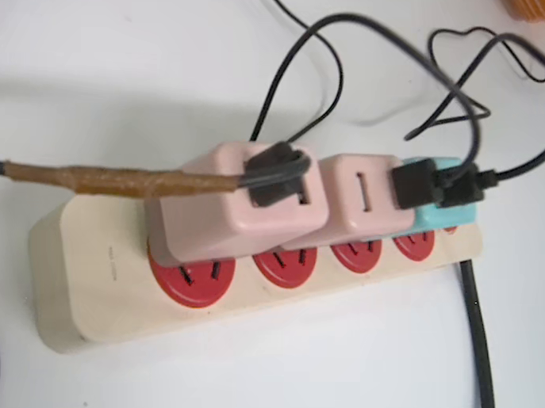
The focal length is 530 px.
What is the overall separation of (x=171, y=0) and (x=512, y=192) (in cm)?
29.2

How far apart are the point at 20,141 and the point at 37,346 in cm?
6.8

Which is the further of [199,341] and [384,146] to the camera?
[384,146]

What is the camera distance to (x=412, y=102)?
0.37 metres

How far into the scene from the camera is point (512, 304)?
1.226 feet

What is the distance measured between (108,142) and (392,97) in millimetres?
207

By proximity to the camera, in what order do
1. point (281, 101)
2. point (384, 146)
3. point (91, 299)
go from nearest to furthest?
point (91, 299) → point (281, 101) → point (384, 146)

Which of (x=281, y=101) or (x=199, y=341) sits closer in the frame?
(x=199, y=341)

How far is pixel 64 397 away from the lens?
0.565 ft

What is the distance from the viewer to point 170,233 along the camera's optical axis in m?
0.16

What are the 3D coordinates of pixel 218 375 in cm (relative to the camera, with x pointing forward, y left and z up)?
(21.3, 2.2, -6.2)

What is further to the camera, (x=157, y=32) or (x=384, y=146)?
(x=384, y=146)

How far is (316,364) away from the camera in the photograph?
0.25 meters

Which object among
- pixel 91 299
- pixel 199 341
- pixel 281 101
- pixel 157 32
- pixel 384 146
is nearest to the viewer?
pixel 91 299

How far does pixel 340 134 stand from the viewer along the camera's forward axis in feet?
1.00

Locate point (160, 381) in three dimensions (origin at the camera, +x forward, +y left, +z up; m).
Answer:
(0.196, 0.042, -0.060)

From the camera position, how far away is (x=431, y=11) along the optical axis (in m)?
0.43

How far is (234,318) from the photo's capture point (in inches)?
8.87

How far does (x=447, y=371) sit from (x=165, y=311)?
19.1 cm

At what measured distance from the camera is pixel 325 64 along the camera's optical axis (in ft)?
1.04

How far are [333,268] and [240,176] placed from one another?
3.81 inches

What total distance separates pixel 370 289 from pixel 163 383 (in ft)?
0.42

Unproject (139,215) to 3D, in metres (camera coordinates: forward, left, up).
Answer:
(0.177, 0.046, -0.003)
